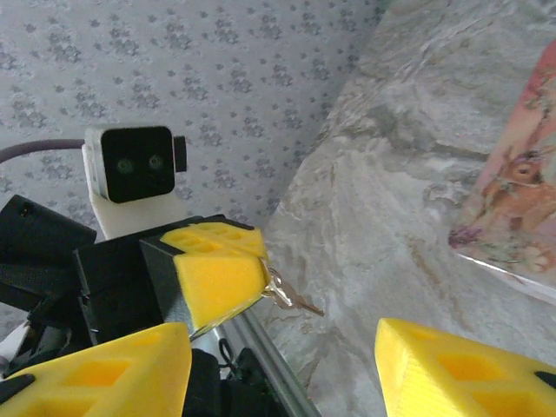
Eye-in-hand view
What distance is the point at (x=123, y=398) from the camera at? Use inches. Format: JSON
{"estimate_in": 2.3}
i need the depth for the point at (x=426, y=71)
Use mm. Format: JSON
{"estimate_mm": 471}
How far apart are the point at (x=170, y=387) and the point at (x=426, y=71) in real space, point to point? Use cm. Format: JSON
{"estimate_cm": 51.1}
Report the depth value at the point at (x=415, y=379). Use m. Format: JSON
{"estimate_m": 0.069}
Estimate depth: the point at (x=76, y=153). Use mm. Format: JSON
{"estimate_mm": 542}
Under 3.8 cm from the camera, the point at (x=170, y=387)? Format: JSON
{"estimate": false}
